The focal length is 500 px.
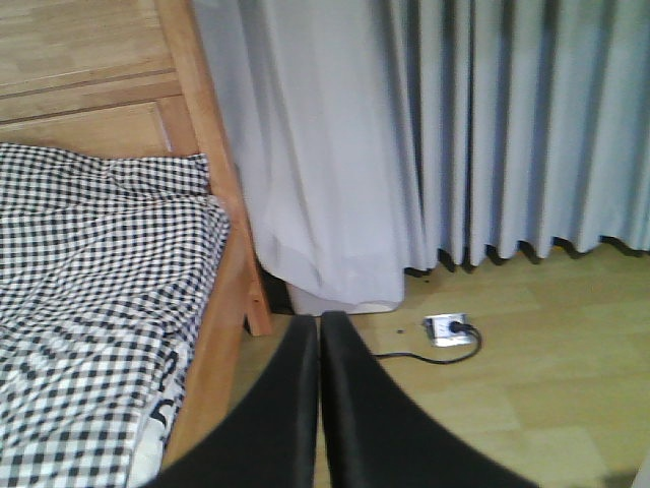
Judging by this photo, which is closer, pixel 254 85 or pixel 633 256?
pixel 254 85

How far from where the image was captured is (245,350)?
1431 mm

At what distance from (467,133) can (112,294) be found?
1018mm

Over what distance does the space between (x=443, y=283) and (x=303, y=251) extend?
1.592 feet

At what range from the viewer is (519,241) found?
1711mm

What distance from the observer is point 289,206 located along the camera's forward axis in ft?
4.432

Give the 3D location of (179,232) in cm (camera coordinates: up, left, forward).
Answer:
(-2.0, 26.9, 100.6)

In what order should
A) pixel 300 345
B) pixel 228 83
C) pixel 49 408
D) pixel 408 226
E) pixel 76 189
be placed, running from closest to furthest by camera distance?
pixel 300 345 → pixel 49 408 → pixel 76 189 → pixel 228 83 → pixel 408 226

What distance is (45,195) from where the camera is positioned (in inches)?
42.18

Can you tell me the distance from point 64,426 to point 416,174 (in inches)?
43.57

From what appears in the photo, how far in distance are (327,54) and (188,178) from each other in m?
0.446

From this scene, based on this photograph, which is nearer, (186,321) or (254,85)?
(186,321)

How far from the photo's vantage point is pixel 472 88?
1.347 m

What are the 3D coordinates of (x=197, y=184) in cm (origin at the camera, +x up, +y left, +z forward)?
(8.8, 27.0, 116.5)

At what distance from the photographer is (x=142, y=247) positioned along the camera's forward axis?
986mm

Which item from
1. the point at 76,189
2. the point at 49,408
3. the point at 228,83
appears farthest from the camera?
the point at 228,83

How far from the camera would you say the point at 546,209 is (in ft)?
5.036

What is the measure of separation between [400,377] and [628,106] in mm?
975

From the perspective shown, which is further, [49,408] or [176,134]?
[176,134]

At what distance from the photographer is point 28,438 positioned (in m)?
0.609

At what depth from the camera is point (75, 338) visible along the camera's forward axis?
0.740 meters

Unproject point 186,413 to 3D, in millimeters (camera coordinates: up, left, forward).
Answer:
(-294, 197, 782)

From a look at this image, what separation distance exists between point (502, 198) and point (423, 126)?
1.165ft
